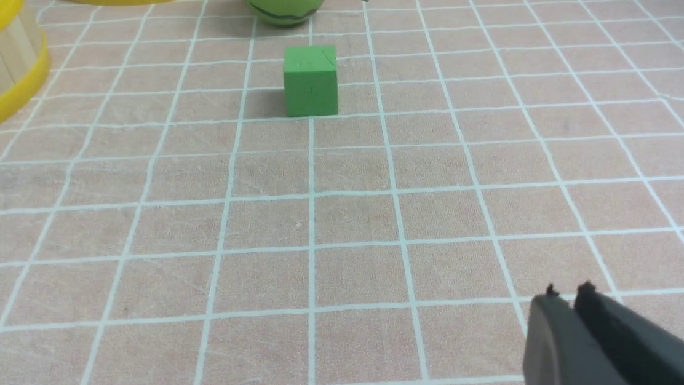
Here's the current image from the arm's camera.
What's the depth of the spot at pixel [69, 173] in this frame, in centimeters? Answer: 34.2 cm.
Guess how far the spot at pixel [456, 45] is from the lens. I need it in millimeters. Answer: 445 mm.
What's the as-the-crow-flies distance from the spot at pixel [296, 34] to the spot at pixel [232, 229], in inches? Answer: 8.7 in.
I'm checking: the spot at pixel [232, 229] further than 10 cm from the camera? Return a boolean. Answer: True
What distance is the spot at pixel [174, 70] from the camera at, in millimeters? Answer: 429 mm.
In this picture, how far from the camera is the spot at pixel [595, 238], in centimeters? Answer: 29.0 cm.
